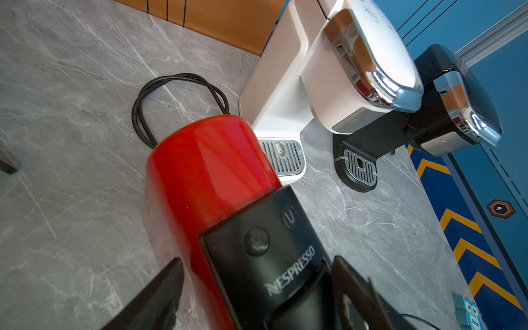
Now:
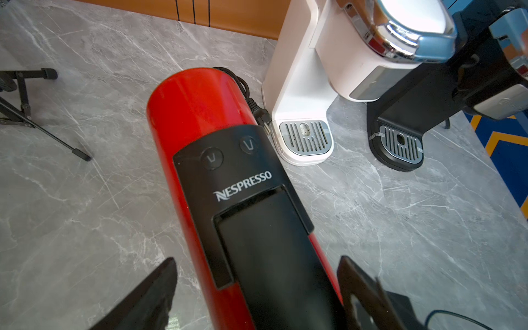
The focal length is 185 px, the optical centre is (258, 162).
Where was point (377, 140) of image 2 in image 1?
[341, 162]
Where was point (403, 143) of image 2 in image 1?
[362, 166]
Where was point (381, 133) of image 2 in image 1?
[345, 156]
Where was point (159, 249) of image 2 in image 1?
[111, 287]
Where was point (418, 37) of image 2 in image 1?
[398, 89]
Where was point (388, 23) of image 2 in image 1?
[375, 70]
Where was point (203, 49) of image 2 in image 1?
[176, 50]
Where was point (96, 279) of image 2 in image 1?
out of view
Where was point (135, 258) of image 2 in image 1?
[77, 302]
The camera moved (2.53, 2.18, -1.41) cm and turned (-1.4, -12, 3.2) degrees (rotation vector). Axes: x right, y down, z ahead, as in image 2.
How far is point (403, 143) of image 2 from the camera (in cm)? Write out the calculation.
In image 1: (362, 166)
Lens distortion: small
Without the rotation = (362, 166) rotated by (1.4, 12, -3.2) degrees = (421, 154)
Shift in x = 421 - 403 = 18 px
Pixels from centre = 421 - 258 = 163 px
Depth = (focal length · move right - pixels from centre · move ahead) / shift = (185 · 2.53 - 163 · (-1.41)) / 18 = (468.05 - (-229.83)) / 18 = 697.88 / 18 = 38.8 cm
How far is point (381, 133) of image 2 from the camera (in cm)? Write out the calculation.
In image 1: (345, 156)
Lens distortion: small
Without the rotation = (345, 156) rotated by (1.4, 12, -3.2) degrees = (398, 144)
Shift in x = 398 - 381 = 17 px
Pixels from centre = 398 - 258 = 140 px
Depth = (focal length · move right - pixels from centre · move ahead) / shift = (185 · 2.53 - 140 · (-1.41)) / 17 = (468.05 - (-197.4)) / 17 = 665.45 / 17 = 39.1 cm
